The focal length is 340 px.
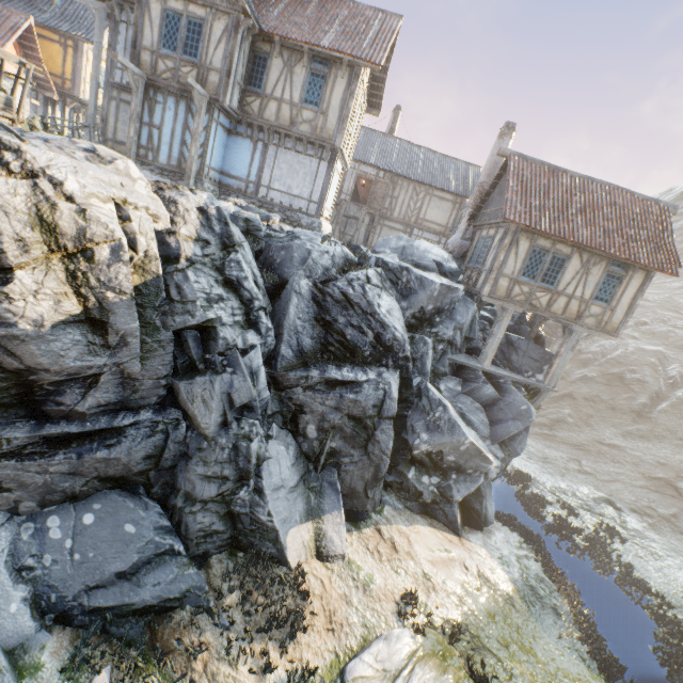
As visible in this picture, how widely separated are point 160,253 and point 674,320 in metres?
62.5

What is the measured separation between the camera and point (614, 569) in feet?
49.5

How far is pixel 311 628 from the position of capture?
7500mm

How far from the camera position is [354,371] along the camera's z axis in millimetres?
10398

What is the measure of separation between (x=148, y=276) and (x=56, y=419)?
3.07 metres

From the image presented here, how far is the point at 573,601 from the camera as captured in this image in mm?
12594

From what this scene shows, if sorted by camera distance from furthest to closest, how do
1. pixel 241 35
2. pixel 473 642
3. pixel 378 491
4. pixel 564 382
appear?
pixel 564 382
pixel 241 35
pixel 378 491
pixel 473 642

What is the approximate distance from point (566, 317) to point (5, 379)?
17.7 metres

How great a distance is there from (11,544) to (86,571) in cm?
133

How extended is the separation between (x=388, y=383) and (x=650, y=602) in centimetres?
1509

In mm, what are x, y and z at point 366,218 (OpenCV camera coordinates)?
(1838, -9035, 25031)

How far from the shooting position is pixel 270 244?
34.3 feet

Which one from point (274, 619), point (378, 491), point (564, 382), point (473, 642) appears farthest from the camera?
point (564, 382)

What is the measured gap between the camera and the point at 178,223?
722 centimetres

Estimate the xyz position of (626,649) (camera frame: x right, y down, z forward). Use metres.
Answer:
(9.82, 10.59, 11.74)

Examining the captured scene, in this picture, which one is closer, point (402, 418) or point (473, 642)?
point (473, 642)

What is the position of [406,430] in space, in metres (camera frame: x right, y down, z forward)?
(2.28, 3.15, 12.09)

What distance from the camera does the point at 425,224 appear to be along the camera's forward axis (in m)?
25.1

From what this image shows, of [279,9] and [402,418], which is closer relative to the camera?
[402,418]

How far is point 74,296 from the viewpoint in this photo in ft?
18.8

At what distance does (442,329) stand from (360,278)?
17.6 ft

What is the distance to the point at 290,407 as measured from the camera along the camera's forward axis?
938 cm

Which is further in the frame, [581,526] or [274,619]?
[581,526]
